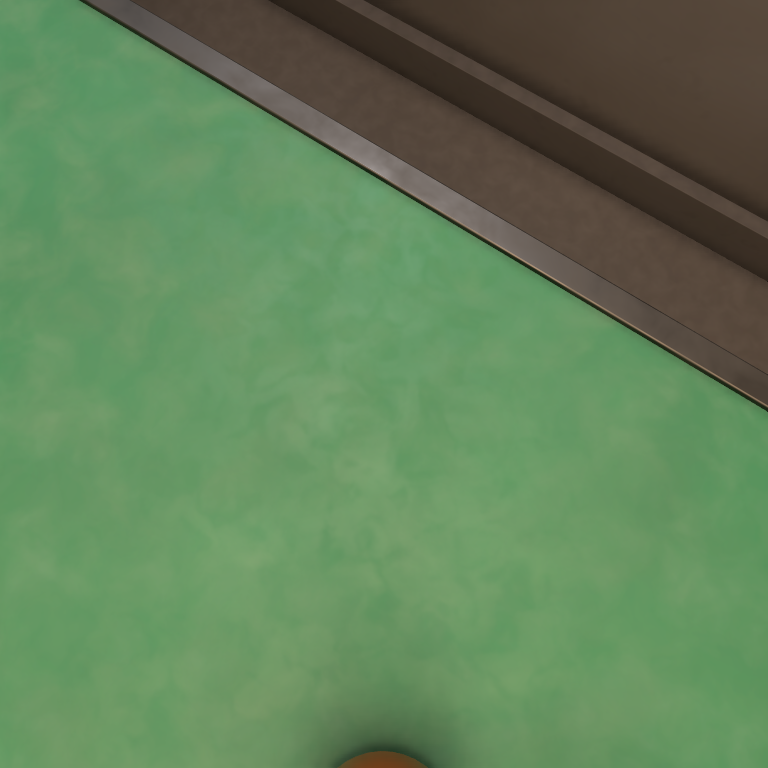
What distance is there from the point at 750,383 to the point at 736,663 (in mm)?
197

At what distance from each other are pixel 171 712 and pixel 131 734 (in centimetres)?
3.0

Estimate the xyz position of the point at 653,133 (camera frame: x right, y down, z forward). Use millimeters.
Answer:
(638, -593, 1095)

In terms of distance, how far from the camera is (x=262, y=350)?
0.362 m

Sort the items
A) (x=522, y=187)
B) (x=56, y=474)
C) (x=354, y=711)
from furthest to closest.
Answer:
1. (x=522, y=187)
2. (x=56, y=474)
3. (x=354, y=711)

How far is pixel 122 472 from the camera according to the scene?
0.347m

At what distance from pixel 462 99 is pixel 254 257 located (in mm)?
1145

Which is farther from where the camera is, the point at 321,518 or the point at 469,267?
the point at 469,267

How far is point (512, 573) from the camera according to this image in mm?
330

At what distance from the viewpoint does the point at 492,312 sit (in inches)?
14.36

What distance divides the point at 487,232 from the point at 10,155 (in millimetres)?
411

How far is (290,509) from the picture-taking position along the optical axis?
340 millimetres

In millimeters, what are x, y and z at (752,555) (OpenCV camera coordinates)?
(263, 122, 330)

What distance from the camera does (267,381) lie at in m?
0.357

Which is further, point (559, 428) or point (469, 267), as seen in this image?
point (469, 267)

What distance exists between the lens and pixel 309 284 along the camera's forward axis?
0.371m

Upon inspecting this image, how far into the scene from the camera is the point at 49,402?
357 millimetres

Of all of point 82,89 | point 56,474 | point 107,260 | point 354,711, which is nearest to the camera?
point 354,711

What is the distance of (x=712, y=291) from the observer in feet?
3.868

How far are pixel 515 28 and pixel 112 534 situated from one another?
1289mm

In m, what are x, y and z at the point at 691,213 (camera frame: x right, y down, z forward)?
(0.757, -0.419, 1.138)

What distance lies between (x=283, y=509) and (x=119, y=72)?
40.7 centimetres
